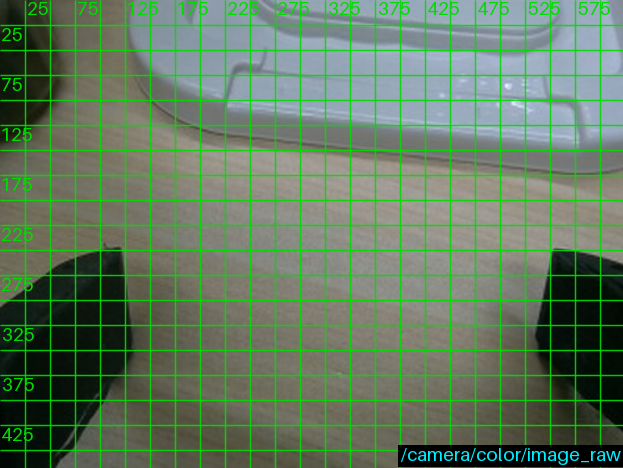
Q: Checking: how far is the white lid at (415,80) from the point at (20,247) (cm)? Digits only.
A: 11.4
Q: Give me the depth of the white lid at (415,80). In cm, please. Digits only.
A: 12.4
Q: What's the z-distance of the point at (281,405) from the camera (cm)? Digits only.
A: 9.1
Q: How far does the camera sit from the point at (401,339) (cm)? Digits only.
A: 9.8
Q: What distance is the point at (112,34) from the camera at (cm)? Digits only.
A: 14.3
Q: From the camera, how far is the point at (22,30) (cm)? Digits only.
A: 11.1
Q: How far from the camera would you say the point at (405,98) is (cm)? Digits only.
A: 11.8
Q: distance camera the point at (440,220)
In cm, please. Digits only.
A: 11.3
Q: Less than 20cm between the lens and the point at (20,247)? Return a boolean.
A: true
